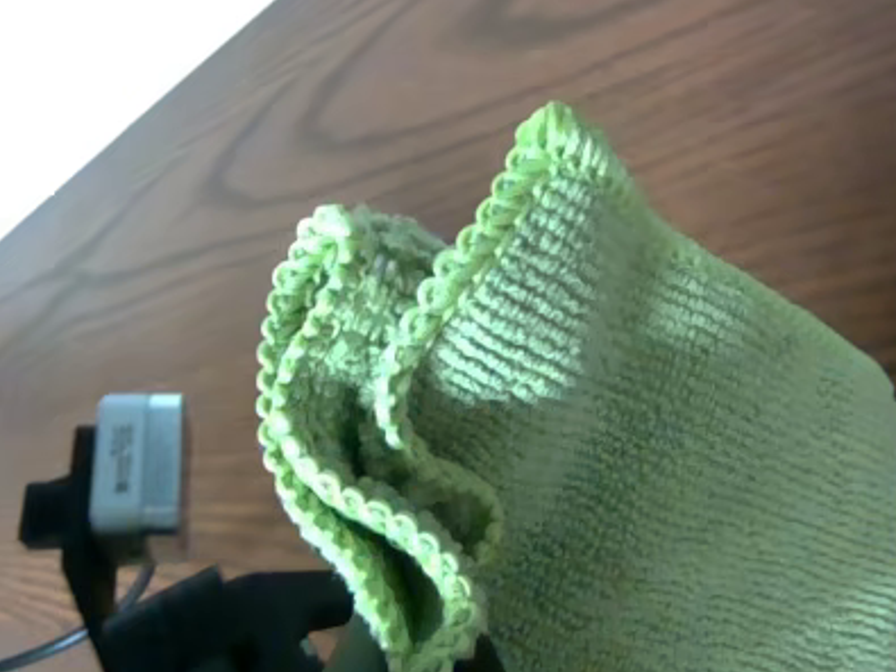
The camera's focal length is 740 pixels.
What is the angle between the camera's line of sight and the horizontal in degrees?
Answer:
45
